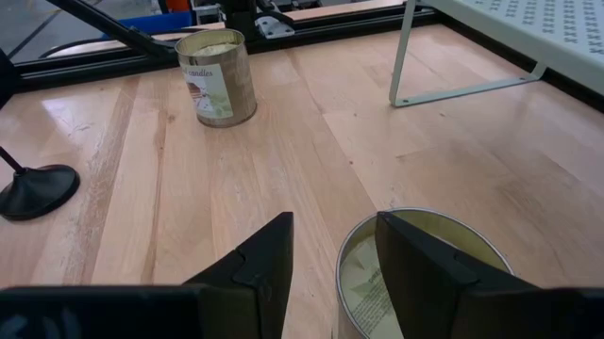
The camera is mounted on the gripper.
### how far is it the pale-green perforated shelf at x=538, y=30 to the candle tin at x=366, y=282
18.3 cm

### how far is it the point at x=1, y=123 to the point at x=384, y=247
52.4 cm

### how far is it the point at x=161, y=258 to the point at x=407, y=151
24.6 cm

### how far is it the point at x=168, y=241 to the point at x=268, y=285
21.2 cm

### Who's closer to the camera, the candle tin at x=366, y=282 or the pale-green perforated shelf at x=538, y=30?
the candle tin

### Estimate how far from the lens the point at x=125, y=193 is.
29.3 cm

